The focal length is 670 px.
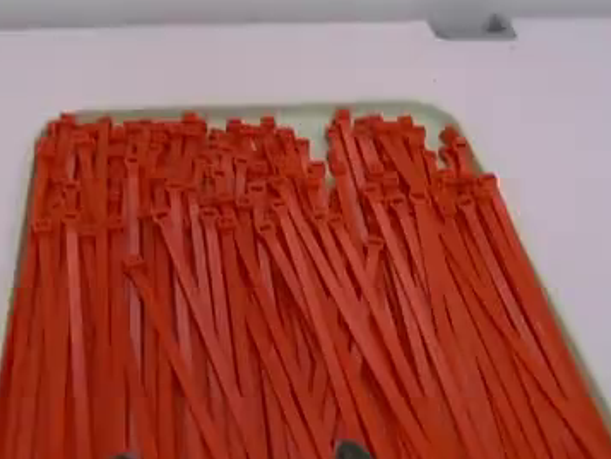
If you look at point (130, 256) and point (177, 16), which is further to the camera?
point (177, 16)

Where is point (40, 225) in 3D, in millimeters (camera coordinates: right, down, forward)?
(-135, -2, 327)

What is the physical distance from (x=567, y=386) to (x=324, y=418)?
111 mm

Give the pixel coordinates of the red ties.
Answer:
(254,319)

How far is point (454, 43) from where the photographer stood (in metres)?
0.529

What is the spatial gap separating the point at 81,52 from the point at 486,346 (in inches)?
13.51

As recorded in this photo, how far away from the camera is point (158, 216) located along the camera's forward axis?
1.096 feet

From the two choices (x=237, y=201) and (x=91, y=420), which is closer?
(x=91, y=420)

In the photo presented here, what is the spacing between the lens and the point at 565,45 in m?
0.543

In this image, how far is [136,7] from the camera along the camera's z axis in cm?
51.4

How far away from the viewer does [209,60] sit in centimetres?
48.0

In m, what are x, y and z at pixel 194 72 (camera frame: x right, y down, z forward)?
(-0.079, -0.110, 0.467)

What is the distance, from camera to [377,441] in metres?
0.270

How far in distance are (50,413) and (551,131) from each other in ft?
1.174

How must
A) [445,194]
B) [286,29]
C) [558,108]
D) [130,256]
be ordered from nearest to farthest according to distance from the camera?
1. [130,256]
2. [445,194]
3. [558,108]
4. [286,29]

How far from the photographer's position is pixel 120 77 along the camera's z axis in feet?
1.484

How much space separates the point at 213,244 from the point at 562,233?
0.197m

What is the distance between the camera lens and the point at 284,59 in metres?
0.490
